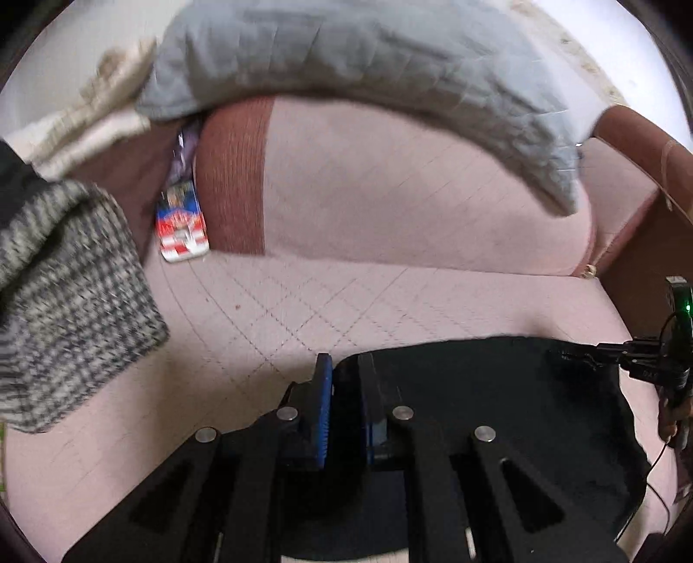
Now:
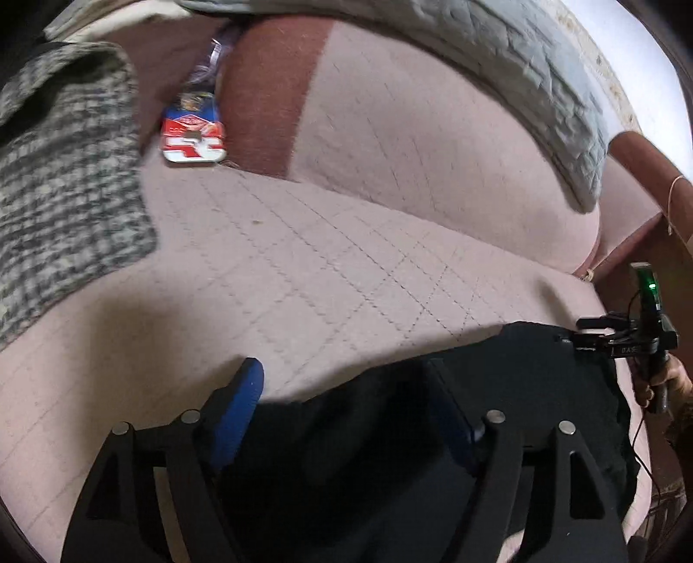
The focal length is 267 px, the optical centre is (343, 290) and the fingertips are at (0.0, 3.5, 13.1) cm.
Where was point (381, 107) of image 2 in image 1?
[330, 172]
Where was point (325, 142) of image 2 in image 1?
[289, 218]
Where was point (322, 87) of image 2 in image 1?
[274, 170]
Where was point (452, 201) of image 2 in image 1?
[415, 241]
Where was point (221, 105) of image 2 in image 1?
[199, 198]
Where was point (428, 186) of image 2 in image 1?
[390, 234]
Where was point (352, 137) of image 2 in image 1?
[311, 207]
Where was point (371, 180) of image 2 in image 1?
[337, 241]
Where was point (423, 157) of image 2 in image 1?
[380, 208]
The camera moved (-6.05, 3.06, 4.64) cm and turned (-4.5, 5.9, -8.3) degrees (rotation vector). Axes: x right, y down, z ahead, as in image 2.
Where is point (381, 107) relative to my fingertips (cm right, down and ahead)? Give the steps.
Match in image 1: (330, 172)
Lens distortion: too large to triangulate
Estimated depth: about 21.3 cm
Right of the camera: about 3.6 cm
Down from the camera: about -17.8 cm
Offset = (right, down, depth) - fingertips = (3.6, -17.8, 21.3) - (0.0, 3.5, 13.1) = (3.6, -21.3, 8.2) cm
Is that point where the fingertips would close? no
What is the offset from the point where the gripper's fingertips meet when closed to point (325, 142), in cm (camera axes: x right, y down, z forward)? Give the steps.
Match in image 1: (289, 218)
Lens distortion: noticeable, but triangulation still works here
Without the rotation = (289, 218) rotated by (4.5, -5.9, 8.3) degrees = (271, 183)
Parallax in x = 271 - 325 = -54 px
Pixels from centre = 271 - 343 = -72 px
Depth = (focal length * move right - pixels from centre * move ahead) / parallax = (267 * (-6.05) - (-72) * 4.64) / (-54) = (-1615.35 - (-334.08)) / (-54) = -1281.27 / (-54) = 23.7 cm
Right of the camera: about -1.8 cm
Down from the camera: about -14.8 cm
Offset = (right, down, depth) - fingertips = (-1.8, -14.8, 23.7) - (0.0, 3.5, 13.1) = (-1.8, -18.3, 10.6) cm
Is that point where the fingertips would close? no
